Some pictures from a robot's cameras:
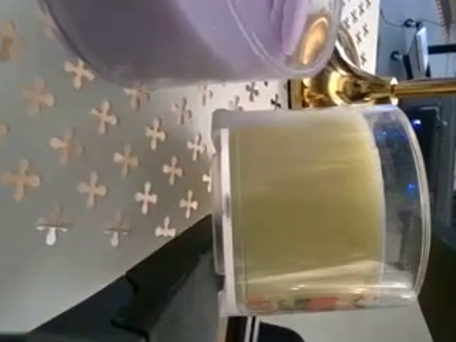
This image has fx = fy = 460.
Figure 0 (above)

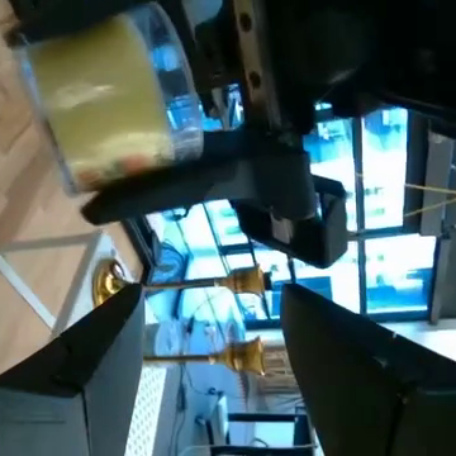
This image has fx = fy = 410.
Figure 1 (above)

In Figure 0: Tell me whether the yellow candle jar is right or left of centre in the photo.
right
